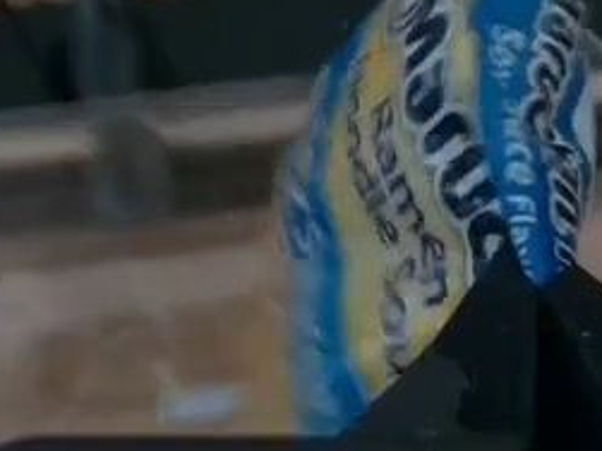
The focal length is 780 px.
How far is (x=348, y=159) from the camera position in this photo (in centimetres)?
13.4

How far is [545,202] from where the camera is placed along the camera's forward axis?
100mm

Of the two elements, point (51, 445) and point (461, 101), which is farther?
point (461, 101)

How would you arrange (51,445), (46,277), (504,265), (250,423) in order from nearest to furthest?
(51,445)
(504,265)
(250,423)
(46,277)

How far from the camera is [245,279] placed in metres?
0.28

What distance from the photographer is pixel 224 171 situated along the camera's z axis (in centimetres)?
27.8

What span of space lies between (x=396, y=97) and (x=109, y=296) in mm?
184

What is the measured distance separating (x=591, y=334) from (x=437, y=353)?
1.6cm

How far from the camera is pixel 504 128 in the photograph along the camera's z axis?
0.10 meters

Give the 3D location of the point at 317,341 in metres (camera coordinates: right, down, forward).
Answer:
(0.004, 0.020, 0.141)

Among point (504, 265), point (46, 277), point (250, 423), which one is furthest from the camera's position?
point (46, 277)

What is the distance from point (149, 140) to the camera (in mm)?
277

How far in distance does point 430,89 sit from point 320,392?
0.06 metres

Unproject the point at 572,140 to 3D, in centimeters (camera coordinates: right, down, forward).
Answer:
(3.8, -1.2, 10.5)

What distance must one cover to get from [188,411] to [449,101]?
180 mm

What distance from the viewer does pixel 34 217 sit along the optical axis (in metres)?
0.29

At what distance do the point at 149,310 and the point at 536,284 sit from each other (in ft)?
0.67

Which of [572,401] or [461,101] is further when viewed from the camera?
[461,101]

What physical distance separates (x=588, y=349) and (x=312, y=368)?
7.6 cm

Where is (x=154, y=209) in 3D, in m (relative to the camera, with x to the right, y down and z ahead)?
(-0.047, -0.006, 0.275)

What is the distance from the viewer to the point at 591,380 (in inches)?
2.69

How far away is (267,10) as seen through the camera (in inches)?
47.32
